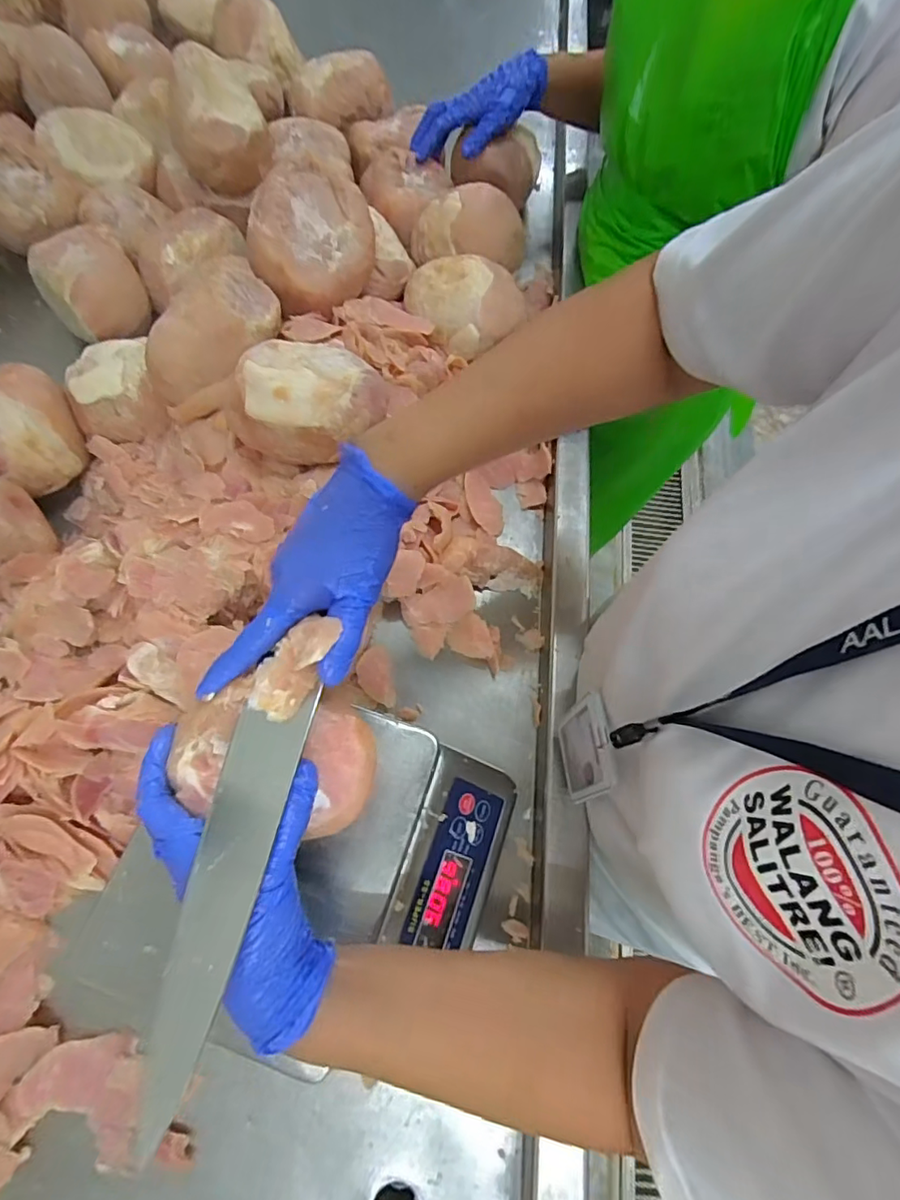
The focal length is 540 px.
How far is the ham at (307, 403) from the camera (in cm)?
51.7
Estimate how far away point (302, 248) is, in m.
0.58
